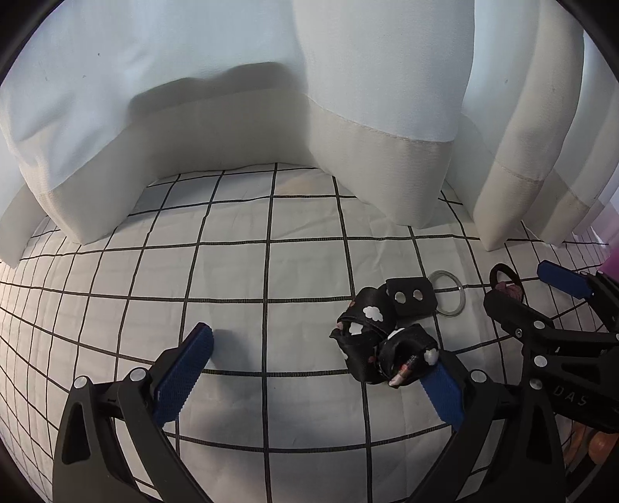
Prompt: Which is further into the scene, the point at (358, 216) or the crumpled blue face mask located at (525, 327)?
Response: No crumpled blue face mask in view, so I can't say.

Prompt: How far is the point at (435, 286) from me, looking through this camera (cm)?
Response: 12.7 centimeters

Prompt: How much farther than the white grid-lined cloth located at (240, 279) is the point at (234, 124) from the camera (cm)?
Response: 2.8 centimeters

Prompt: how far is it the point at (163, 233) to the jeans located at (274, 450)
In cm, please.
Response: I can't find the jeans in this picture.

